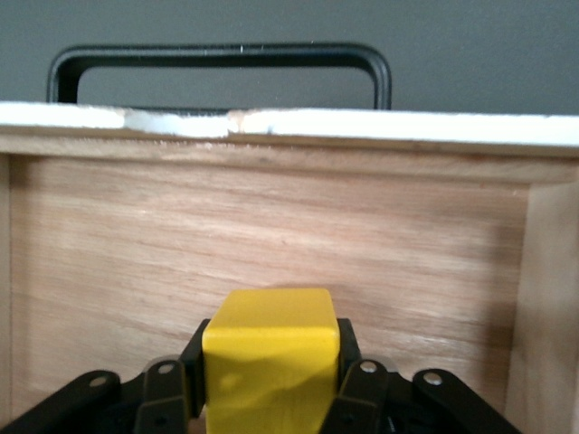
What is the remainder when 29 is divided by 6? The remainder is 5.
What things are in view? Wooden drawer, black handle, yellow block, black gripper
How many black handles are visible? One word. One
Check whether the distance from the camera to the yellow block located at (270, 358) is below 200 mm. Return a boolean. true
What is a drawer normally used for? Storing things
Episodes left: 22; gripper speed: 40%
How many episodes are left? 22 episodes
